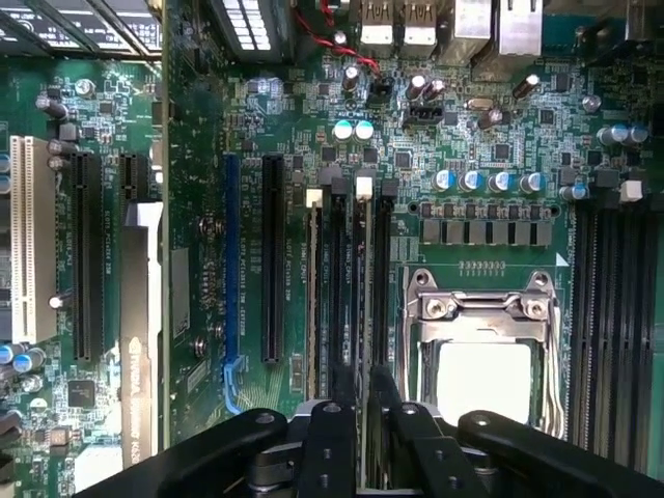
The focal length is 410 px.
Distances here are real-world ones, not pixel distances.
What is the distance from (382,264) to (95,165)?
0.438 ft

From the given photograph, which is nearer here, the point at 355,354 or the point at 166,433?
the point at 166,433

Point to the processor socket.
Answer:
(482,333)

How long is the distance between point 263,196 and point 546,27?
0.143 meters

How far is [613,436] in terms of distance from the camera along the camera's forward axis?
0.630 ft

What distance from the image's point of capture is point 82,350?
0.175 m

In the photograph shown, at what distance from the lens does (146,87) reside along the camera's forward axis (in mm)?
180

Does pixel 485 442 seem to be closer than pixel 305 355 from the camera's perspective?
Yes

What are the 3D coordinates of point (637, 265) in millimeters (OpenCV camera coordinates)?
(144, 5, 189)

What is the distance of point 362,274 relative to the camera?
182 mm

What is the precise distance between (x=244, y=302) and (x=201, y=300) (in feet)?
0.139

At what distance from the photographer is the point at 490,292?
0.611 feet

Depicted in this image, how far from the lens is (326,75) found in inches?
7.18

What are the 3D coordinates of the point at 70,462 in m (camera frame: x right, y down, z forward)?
(-0.120, 0.095, 0.185)

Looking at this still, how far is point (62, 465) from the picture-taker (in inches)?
7.27

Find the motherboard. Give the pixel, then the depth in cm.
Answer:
(208, 157), 14.7 cm

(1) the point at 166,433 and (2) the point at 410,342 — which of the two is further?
(2) the point at 410,342

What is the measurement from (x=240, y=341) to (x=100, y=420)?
74 mm

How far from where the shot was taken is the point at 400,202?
0.185m
